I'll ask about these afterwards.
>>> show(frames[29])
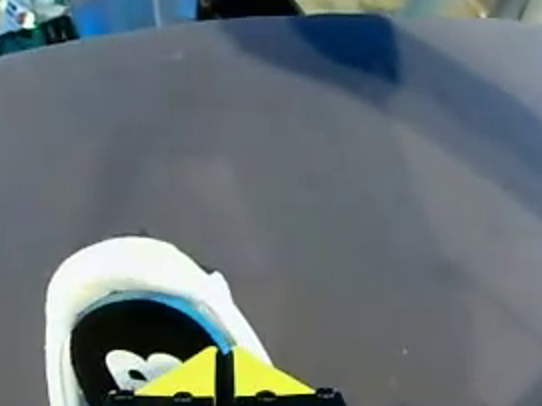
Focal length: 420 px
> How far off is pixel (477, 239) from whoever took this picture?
28.1 centimeters.
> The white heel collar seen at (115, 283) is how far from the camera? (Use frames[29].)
12.2 centimeters.
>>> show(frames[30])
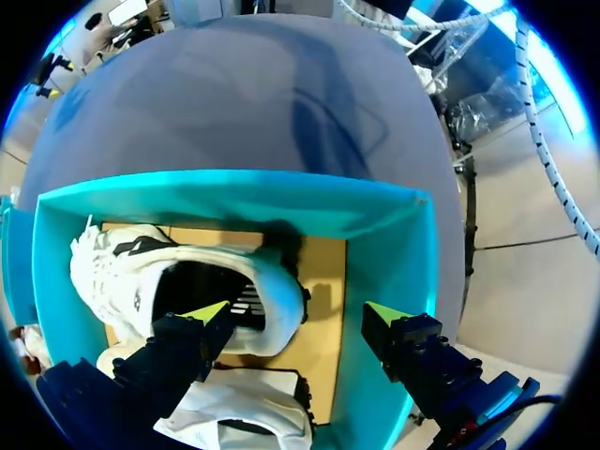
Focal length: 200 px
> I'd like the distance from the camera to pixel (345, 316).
21.0 centimeters.
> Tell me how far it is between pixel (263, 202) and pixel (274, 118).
19.5 centimeters.
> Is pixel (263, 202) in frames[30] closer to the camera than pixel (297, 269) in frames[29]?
Yep.
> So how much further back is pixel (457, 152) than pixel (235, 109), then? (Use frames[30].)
103.9 centimeters.
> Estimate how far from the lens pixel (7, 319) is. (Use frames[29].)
21.3 centimeters.
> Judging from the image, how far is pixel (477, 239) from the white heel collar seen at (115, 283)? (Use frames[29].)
25.4 centimeters.
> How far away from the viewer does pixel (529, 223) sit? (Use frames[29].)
29.5 centimeters.
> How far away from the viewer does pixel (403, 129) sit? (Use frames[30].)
27.4 centimeters.
